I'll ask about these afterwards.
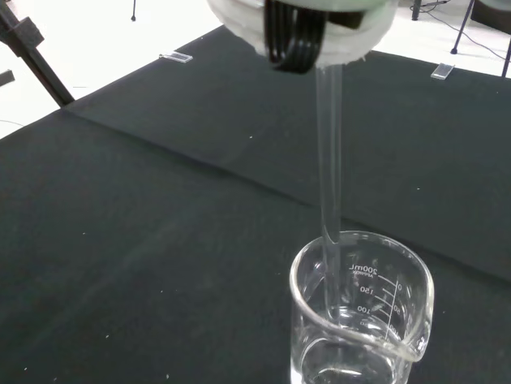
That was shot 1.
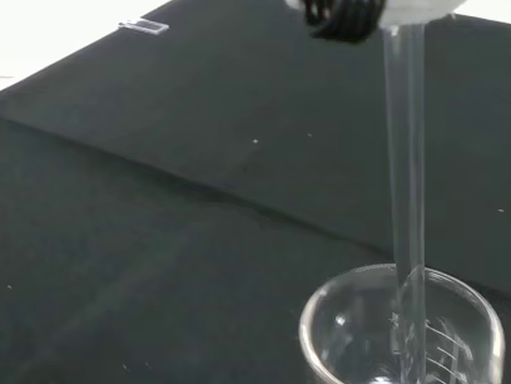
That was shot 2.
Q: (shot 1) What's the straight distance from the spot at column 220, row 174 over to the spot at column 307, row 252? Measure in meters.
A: 0.237
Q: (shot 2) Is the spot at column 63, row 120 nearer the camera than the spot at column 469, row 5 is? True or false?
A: true
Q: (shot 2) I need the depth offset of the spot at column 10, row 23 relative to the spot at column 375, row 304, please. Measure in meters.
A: 2.424
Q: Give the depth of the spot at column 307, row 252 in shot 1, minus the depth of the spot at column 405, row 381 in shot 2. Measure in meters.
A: -0.051
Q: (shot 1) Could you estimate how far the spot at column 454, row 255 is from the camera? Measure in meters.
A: 0.381
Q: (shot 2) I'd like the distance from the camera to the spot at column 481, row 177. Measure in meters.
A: 0.494
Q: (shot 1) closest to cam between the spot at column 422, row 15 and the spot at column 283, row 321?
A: spot at column 283, row 321
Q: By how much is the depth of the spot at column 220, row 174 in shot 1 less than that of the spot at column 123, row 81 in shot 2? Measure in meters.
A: 0.165
